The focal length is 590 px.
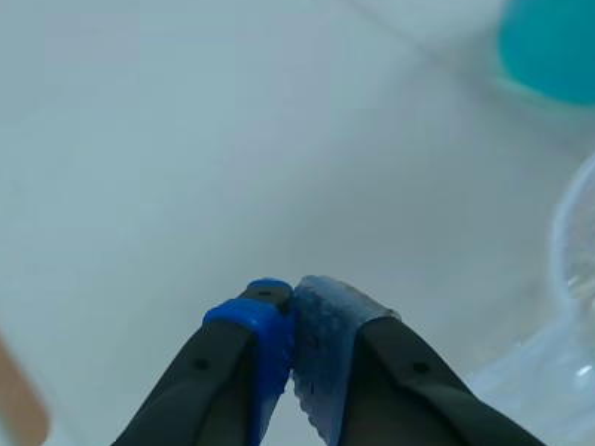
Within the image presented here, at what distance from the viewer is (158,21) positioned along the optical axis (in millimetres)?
345

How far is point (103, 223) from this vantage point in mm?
291

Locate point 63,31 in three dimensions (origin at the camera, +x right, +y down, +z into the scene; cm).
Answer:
(-14.1, -11.5, 35.3)

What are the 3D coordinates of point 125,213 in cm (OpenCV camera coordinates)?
(-8.7, -0.5, 29.2)

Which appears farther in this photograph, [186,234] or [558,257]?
[186,234]

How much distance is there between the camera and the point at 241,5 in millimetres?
342

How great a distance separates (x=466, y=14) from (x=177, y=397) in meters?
0.290

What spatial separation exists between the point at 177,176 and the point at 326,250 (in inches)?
3.42

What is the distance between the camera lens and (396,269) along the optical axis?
26.4 centimetres

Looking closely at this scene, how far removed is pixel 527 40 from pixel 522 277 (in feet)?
0.360

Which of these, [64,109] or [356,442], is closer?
[356,442]

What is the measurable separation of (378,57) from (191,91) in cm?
9.9

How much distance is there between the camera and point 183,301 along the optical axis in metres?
0.267

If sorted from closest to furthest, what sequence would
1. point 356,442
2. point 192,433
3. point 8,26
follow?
point 192,433 → point 356,442 → point 8,26

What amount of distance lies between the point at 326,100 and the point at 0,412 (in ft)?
0.733

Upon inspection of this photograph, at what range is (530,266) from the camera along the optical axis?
0.258m

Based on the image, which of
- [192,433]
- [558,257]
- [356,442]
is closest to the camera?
[192,433]

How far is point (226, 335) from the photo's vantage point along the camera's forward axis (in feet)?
0.330

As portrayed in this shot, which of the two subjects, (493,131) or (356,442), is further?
(493,131)

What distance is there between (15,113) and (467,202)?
0.251 metres

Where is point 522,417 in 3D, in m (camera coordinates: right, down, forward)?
(0.088, 0.076, 0.231)

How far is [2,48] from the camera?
0.354 m

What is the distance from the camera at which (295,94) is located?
12.23 inches
